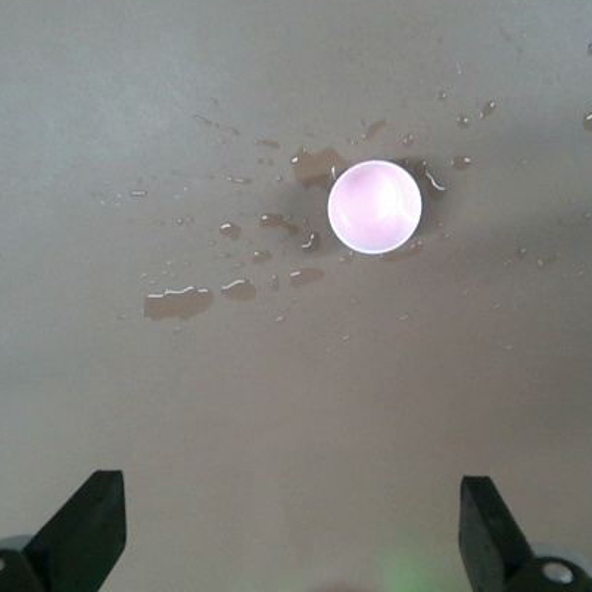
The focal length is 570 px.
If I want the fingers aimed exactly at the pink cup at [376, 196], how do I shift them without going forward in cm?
5.0 centimeters to the right and 11.6 centimeters up
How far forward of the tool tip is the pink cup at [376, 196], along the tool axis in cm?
34.9 centimeters
